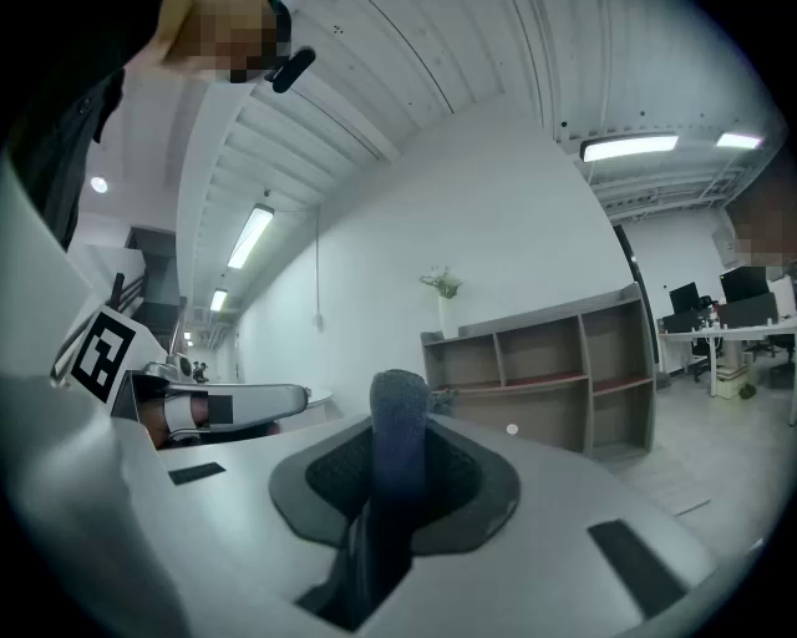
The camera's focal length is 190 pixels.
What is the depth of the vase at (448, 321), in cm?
80.8
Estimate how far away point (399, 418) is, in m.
0.083
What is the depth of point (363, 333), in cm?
121.4
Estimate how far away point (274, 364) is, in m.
2.011
